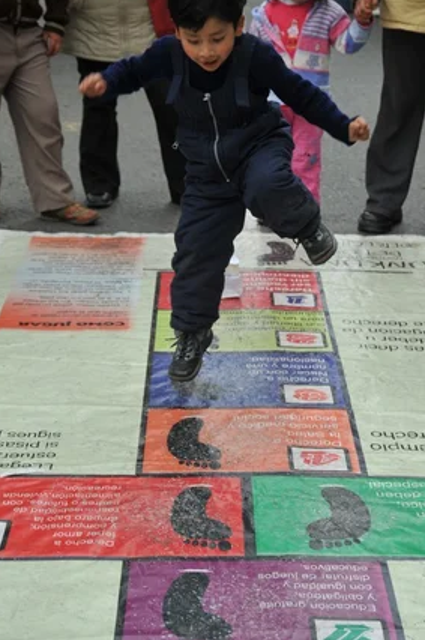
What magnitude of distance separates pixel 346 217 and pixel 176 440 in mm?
2066

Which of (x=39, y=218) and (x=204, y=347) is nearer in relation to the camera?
(x=204, y=347)

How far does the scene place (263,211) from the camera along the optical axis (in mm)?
3128

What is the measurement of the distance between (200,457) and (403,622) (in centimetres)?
80

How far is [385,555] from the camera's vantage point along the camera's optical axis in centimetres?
261

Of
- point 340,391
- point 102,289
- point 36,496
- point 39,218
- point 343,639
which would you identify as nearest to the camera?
point 343,639

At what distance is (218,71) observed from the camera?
10.2 feet

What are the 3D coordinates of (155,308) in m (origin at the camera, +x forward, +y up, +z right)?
(3.88, 0.04, -0.19)

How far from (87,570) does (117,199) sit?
2758 millimetres

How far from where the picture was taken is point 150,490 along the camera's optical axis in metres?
2.86

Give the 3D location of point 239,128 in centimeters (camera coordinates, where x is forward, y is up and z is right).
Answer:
(316, 52, 7)

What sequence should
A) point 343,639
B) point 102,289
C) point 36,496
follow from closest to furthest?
point 343,639 → point 36,496 → point 102,289

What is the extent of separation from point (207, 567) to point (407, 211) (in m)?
2.74

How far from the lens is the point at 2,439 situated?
3.06m

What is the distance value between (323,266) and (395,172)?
2.24 ft

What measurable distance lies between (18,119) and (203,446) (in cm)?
212

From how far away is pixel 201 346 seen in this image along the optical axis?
3.36 meters

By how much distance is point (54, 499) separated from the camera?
2.80 metres

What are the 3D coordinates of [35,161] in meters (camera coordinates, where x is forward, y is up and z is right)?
(4.70, 0.64, -0.71)

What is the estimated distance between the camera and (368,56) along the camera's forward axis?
8.00m

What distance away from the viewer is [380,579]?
2530mm

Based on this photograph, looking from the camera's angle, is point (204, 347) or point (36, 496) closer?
point (36, 496)

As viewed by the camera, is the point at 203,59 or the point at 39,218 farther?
the point at 39,218
